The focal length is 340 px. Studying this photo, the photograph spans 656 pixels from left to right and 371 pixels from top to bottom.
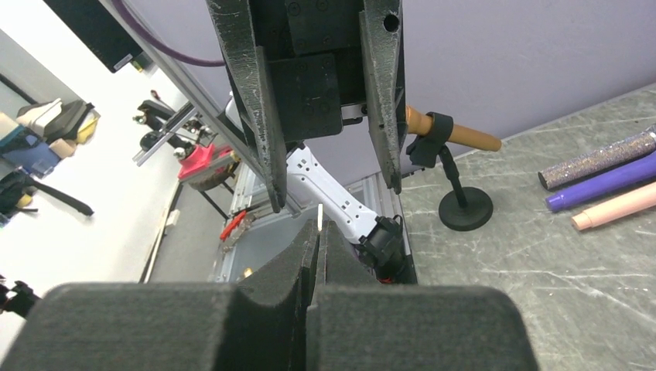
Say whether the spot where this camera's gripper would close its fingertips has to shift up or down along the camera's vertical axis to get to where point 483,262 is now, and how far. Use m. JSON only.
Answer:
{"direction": "down", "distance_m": 0.129}

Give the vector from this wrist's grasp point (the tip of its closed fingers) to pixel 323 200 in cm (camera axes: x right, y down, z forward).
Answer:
(-1.2, 1.0, 42.8)

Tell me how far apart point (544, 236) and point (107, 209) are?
111.17 inches

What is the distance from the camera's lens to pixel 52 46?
2558 millimetres

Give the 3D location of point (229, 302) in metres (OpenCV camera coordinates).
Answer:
(-0.010, 0.012, 0.034)

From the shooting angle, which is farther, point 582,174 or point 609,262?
point 582,174

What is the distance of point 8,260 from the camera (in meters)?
1.857

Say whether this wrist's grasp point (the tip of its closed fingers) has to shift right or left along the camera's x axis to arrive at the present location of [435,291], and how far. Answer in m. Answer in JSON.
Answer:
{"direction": "right", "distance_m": 0.016}

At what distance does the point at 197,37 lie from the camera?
0.657 m

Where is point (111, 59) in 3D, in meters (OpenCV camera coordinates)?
(-0.511, -0.285, 0.763)

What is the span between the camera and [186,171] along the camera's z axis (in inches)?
56.62

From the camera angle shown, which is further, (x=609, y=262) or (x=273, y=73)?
(x=609, y=262)

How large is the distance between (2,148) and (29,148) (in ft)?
0.440

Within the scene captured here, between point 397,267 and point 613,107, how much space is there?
588mm

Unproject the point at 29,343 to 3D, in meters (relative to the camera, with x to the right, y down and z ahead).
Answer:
(-0.027, 0.014, 0.030)

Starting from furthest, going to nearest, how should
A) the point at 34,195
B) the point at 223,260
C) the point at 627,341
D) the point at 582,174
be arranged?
the point at 34,195 > the point at 223,260 > the point at 582,174 > the point at 627,341

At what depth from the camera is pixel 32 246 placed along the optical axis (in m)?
1.982

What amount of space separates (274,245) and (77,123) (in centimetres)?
244.2

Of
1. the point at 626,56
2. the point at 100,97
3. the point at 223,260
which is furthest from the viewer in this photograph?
the point at 100,97

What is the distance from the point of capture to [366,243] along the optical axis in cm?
59.4

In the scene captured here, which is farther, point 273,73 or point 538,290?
point 538,290

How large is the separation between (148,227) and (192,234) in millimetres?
462

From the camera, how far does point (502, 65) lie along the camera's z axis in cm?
71.7

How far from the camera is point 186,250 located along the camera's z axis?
2.533 metres

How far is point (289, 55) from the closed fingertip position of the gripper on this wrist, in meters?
0.101

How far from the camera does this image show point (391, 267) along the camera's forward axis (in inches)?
26.33

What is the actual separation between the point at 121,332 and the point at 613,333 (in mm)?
640
